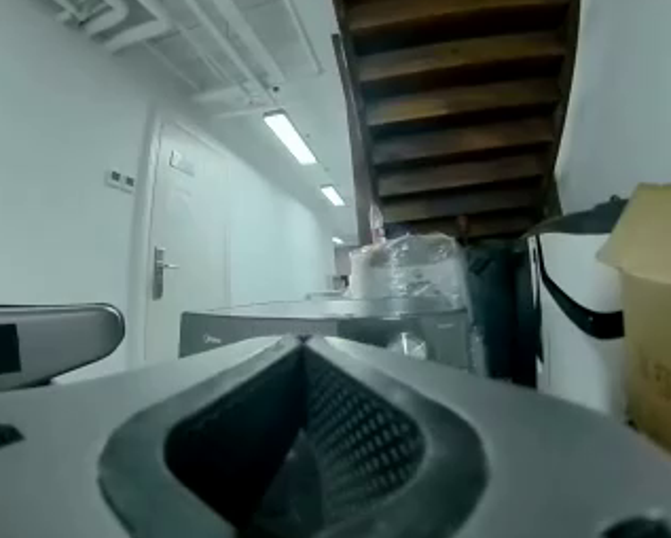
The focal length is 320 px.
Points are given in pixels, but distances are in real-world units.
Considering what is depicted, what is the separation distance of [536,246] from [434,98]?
94.9 centimetres

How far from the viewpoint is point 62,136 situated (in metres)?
1.133

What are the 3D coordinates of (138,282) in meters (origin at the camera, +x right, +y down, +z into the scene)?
(-1.149, 0.128, 1.715)

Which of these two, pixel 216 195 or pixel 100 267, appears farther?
pixel 216 195

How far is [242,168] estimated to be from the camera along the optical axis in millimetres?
2943

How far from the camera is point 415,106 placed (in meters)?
1.614

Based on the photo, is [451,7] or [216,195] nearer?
[451,7]

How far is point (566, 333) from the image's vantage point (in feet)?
3.889

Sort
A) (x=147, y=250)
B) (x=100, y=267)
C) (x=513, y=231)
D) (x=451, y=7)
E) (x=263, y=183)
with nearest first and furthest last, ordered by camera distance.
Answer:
1. (x=451, y=7)
2. (x=100, y=267)
3. (x=147, y=250)
4. (x=513, y=231)
5. (x=263, y=183)

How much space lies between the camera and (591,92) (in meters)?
1.348

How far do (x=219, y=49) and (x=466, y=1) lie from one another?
1.594 m

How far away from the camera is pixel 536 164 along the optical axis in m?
1.914

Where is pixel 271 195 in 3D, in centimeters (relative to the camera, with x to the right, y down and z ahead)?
(-74.5, -84.4, 363.3)

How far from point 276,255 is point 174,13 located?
2.728 meters

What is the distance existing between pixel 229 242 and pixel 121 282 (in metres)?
1.205

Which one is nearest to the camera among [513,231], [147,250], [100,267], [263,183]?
[100,267]

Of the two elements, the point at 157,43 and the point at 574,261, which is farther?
the point at 157,43

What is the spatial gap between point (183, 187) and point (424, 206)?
176.4 centimetres

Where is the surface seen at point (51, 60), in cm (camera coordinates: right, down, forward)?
(-138.6, -93.3, 97.0)

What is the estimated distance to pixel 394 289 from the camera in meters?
1.432

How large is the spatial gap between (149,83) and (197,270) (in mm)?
1394

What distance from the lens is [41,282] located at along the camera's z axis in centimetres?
112.5

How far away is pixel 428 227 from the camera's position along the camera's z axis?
2353 mm
